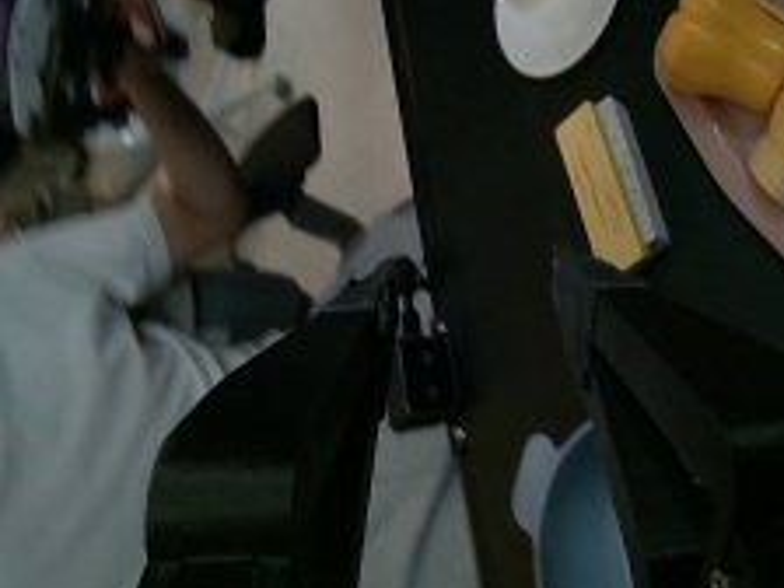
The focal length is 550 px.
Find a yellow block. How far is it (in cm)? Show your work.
Pixel: (610, 229)
Endpoints: (574, 198), (616, 182)
Size in the image = sqrt((616 - 574)^2 + (198 - 182)^2) = 45 px
Physical size ≈ 2.6 cm
Distance = focal length * physical size / size in the image = 550 * 2.6 / 45 = 31.8 cm
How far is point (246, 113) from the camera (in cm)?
233.6
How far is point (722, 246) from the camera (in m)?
0.29
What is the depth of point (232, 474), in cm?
7.1
